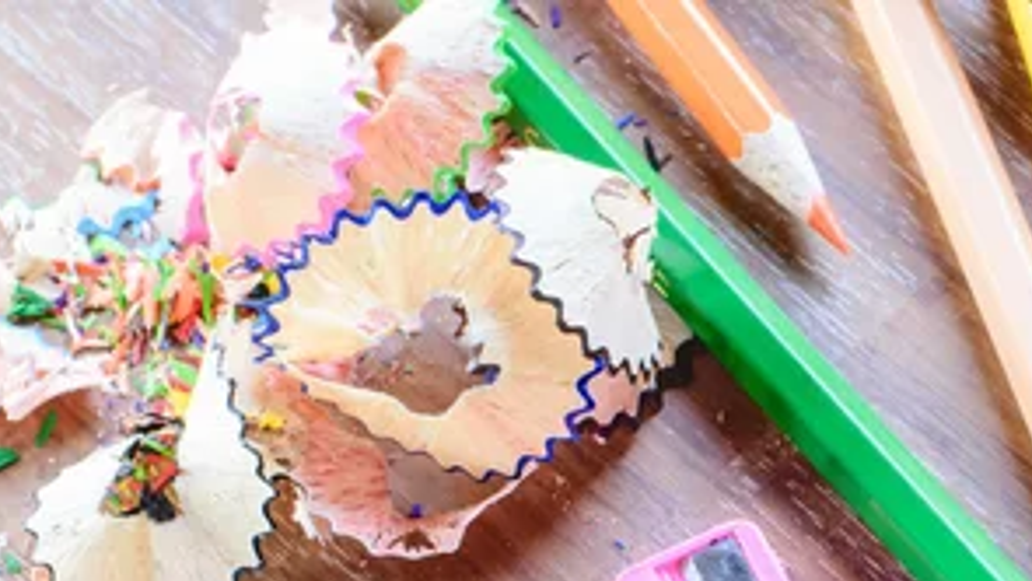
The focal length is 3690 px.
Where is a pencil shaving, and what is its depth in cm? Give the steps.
Position in the image: (400, 302)
Endpoints: (295, 257), (578, 418)
Size in the image = sqrt((578 - 295)^2 + (418 - 257)^2) = 326 px
True size: about 3.1 cm
Distance = focal length * true size / size in the image = 3690 * 3.1 / 326 = 35.1 cm
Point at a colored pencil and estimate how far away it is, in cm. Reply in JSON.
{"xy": [858, 449], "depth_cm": 35.5}
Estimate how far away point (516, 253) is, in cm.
34.9
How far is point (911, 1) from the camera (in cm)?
37.1
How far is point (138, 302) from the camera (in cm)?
37.0
